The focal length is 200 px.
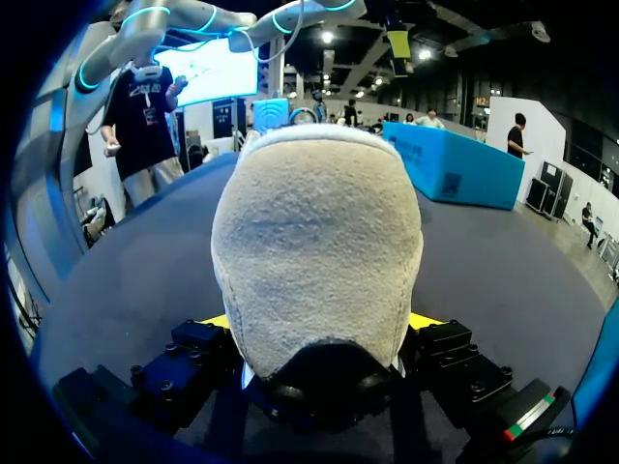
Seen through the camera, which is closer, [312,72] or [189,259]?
[189,259]

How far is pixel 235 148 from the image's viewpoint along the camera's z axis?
3546 mm

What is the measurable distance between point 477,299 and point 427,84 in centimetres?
763.9

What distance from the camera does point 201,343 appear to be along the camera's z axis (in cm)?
6.3

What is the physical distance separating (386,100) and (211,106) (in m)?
5.354

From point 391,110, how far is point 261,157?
22.184 feet

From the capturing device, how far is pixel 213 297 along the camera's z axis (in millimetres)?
149

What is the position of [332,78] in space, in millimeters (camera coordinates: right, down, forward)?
(293, -5050, 5025)

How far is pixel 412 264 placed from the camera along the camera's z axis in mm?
66

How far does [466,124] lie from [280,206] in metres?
7.272

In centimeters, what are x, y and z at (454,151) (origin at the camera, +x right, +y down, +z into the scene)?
(24.0, -15.8, 29.2)

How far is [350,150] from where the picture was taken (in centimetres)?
6.0

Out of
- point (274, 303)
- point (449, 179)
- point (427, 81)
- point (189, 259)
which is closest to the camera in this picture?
point (274, 303)

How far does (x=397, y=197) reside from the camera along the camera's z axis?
63 mm

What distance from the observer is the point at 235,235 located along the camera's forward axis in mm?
62

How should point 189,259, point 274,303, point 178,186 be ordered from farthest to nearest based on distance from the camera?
point 178,186 > point 189,259 > point 274,303

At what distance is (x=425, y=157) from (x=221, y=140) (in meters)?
4.454

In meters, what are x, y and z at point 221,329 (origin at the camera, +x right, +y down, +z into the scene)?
(-0.046, 0.041, 0.077)

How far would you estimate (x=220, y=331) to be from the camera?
75 millimetres

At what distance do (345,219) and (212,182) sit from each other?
0.470m

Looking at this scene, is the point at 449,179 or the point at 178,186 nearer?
the point at 449,179

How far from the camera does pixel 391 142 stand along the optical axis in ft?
1.725

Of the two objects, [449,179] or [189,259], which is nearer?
[189,259]
